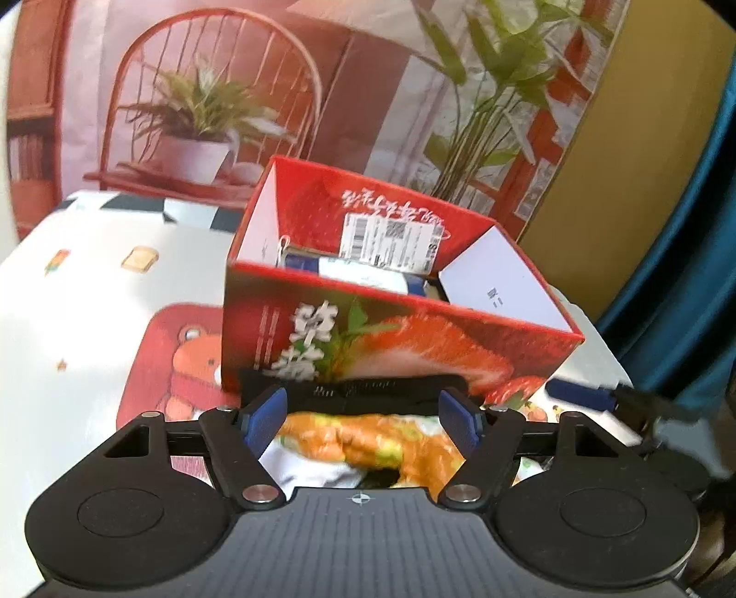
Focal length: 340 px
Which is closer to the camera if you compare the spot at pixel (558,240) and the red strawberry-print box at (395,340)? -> The red strawberry-print box at (395,340).
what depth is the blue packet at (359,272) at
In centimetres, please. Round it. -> Approx. 44 centimetres.
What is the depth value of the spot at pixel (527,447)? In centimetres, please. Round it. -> Approx. 9 centimetres.
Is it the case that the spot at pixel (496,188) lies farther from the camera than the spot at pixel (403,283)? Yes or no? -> Yes.
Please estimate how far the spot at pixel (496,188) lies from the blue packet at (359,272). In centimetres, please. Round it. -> Approx. 41 centimetres.
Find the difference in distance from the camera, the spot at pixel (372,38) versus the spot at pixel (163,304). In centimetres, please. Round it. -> Approx. 13 centimetres.
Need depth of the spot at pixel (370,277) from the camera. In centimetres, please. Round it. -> Approx. 44 centimetres.
